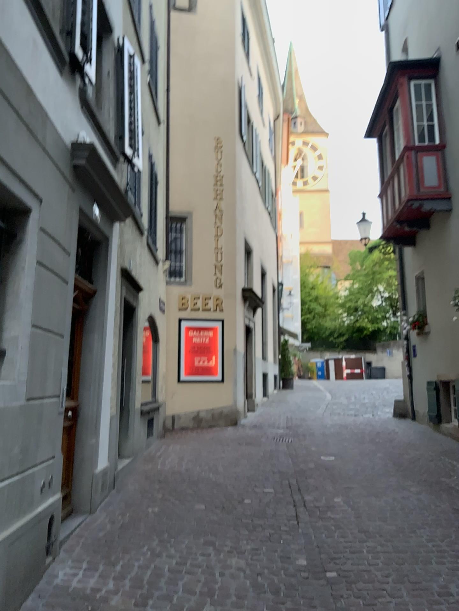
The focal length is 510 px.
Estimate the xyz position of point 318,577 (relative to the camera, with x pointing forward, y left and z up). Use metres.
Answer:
(3.50, -0.60, -1.87)

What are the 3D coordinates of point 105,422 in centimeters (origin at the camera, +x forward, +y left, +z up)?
(493, 120, -114)

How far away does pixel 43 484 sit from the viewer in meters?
3.35

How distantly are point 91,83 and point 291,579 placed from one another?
4.01 m

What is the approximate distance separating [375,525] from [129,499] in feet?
7.40

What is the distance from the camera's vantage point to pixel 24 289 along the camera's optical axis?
9.59ft

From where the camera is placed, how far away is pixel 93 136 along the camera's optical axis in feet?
14.1

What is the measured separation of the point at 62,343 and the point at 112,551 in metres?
1.55

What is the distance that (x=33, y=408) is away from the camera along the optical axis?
123 inches

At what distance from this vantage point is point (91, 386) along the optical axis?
4699 millimetres

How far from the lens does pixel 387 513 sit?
15.6ft

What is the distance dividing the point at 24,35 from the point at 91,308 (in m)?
2.45

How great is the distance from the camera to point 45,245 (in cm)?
327

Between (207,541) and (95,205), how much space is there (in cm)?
290

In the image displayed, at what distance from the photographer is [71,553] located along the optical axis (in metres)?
3.65

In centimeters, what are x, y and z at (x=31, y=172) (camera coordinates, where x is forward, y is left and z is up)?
(296, 115, 76)

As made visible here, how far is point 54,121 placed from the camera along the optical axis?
3.41 meters
